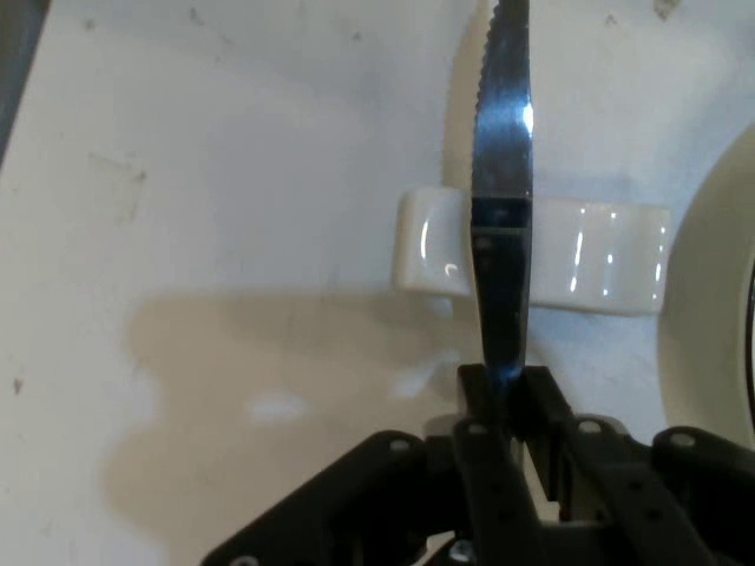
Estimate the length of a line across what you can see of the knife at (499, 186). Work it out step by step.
True span ≈ 1.3 cm
Edge pixels: (471, 186), (532, 186)
Span in the image = 532 − 471 = 61 px
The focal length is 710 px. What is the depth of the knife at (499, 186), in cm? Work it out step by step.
Depth = focal length × true span / span in the image = 710 × 1.3 / 61 = 15.1 cm
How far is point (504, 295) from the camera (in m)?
0.168
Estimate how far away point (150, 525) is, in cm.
22.5
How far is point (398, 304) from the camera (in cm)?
22.2
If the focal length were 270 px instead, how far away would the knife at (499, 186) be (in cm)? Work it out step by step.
Depth = focal length × true span / span in the image = 270 × 1.3 / 61 = 5.8 cm
